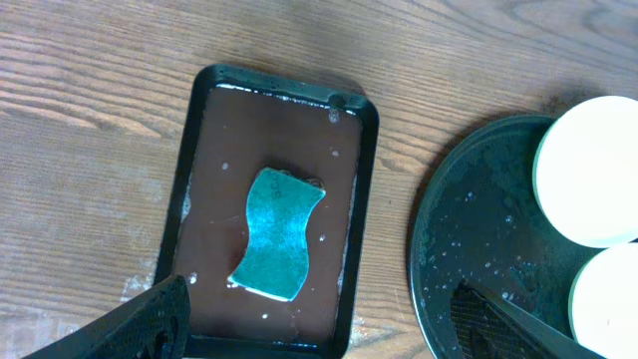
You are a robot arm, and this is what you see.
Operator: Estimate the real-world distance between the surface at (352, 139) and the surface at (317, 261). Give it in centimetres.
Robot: Around 14.2 cm
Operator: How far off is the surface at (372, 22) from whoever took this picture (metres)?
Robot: Around 0.394 m
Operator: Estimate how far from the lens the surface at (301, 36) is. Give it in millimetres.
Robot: Around 375 mm
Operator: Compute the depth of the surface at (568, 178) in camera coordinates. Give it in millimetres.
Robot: Around 410 mm
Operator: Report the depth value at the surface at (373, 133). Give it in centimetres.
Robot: Around 35.6 cm
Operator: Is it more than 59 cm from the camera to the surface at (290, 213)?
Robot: Nope
